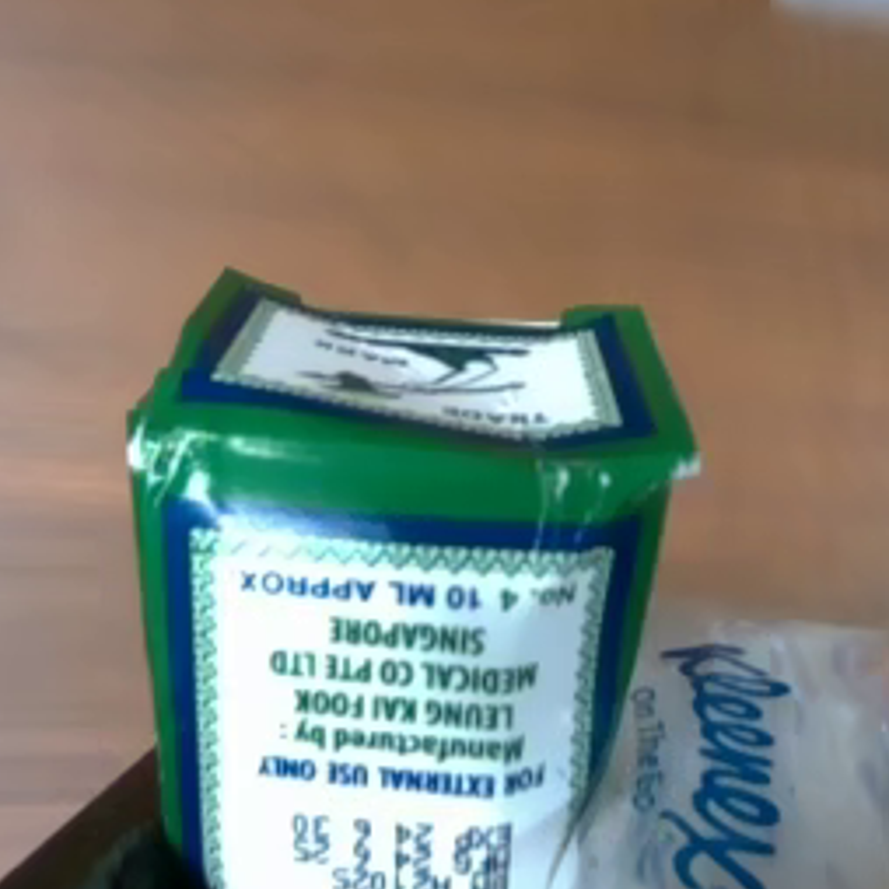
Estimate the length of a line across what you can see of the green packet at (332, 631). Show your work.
Physical size ≈ 3.0 cm
Edge pixels: (145, 615), (633, 659)
Size in pixels = sqrt((633 - 145)^2 + (659 - 615)^2) = 490 px
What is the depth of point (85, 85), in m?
0.377
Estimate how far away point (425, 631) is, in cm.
6.6
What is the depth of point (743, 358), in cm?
40.6
